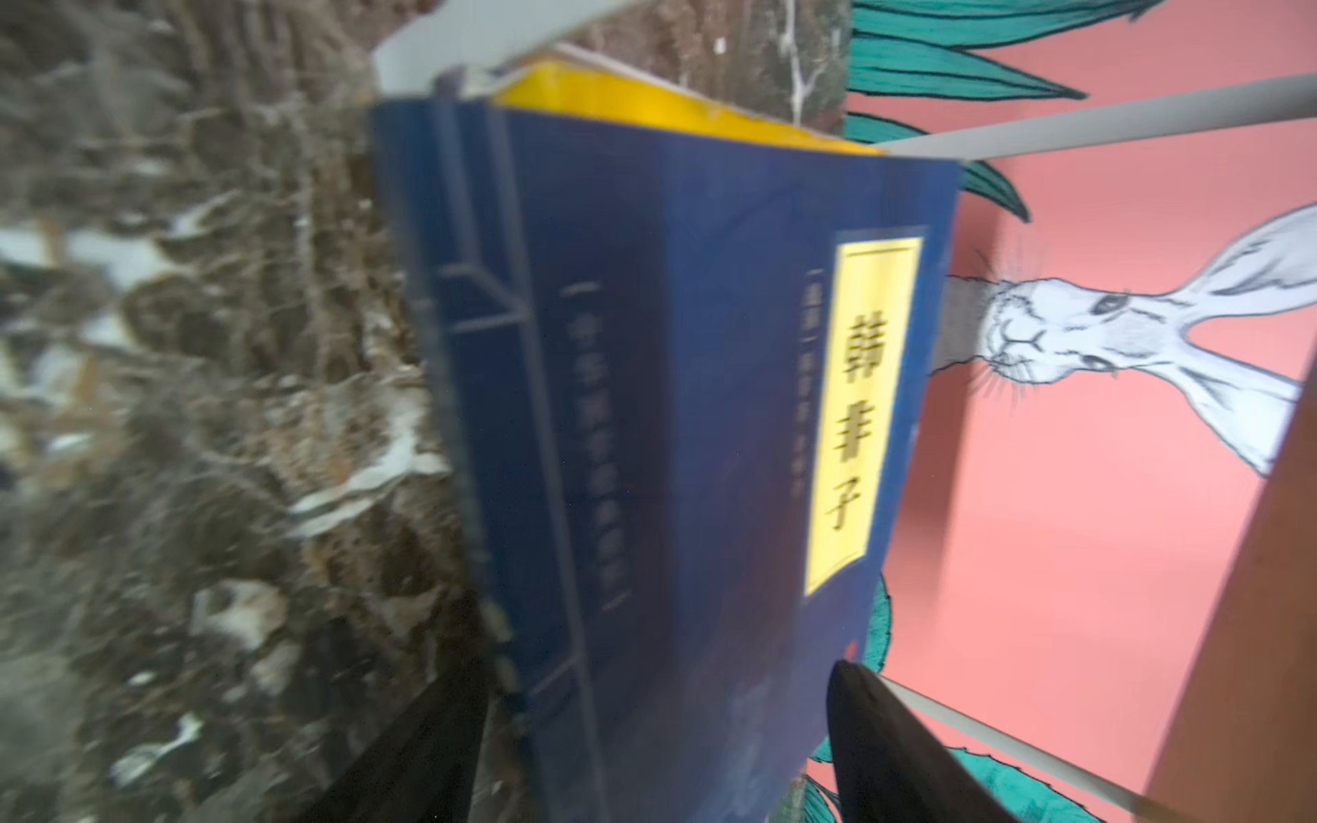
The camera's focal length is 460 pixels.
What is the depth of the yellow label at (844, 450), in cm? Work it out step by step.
Physical size ~ 8.9 cm
Endpoints: (822, 584), (881, 240)
Apparent size = sqrt((881 - 822)**2 + (584 - 240)**2) = 349 px
Depth = focal length * physical size / apparent size = 460 * 8.9 / 349 = 11.7 cm
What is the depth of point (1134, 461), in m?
0.30
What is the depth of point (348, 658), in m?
0.12
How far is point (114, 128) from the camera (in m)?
0.07
